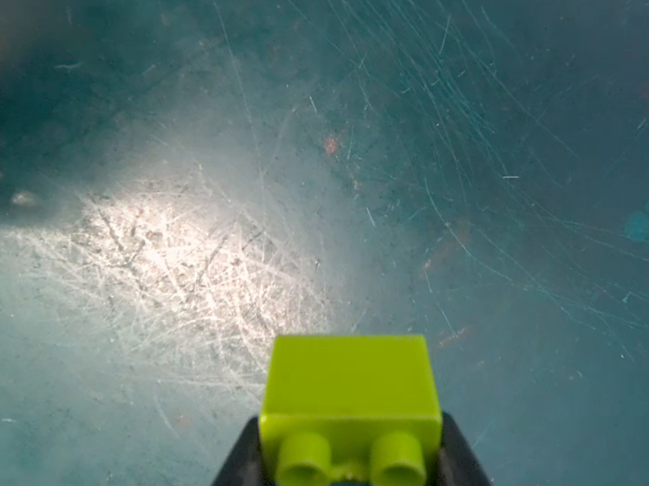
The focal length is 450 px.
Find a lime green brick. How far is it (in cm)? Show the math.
Location: (351, 420)
Edge pixels: (260, 417), (441, 417)
Apparent size = 441 - 260 = 181 px
Physical size ~ 3.2 cm
Distance = focal length * physical size / apparent size = 450 * 3.2 / 181 = 8.0 cm
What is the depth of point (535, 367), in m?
0.22
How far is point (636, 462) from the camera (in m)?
0.23
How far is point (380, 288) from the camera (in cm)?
20.8
